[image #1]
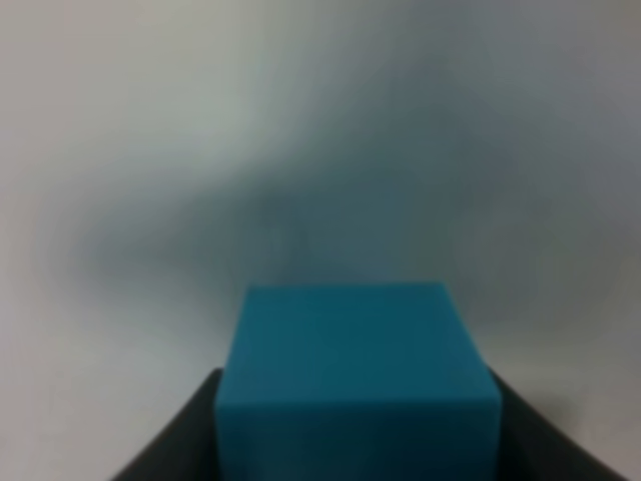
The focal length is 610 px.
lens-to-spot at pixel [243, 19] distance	160 millimetres
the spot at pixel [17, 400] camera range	189 millimetres
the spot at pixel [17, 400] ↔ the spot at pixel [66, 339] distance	25 millimetres
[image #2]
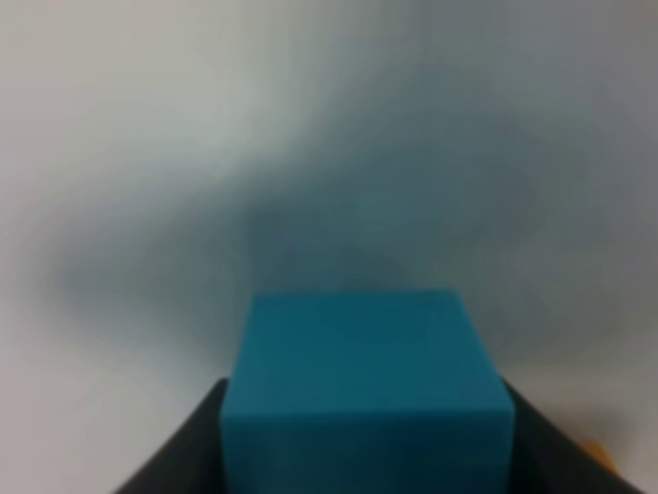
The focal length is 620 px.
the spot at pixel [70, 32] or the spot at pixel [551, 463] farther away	the spot at pixel [70, 32]
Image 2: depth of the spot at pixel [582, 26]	138 millimetres
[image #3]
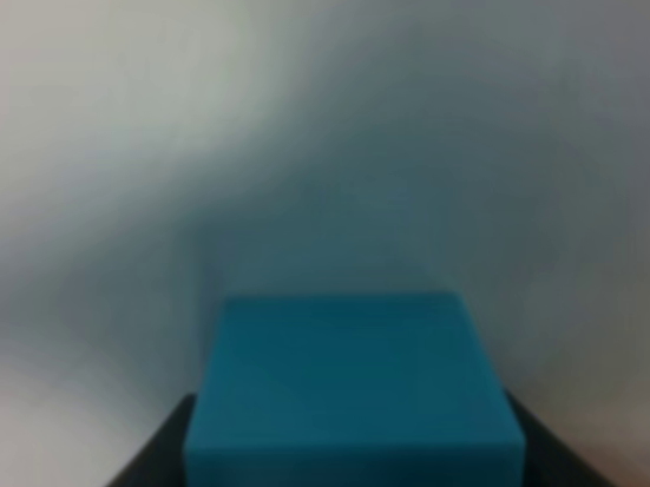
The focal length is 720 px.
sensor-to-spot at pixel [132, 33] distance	128 millimetres
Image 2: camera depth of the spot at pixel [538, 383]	166 millimetres
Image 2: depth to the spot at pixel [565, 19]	138 millimetres
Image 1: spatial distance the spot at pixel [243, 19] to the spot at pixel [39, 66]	56 millimetres
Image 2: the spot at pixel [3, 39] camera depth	142 millimetres
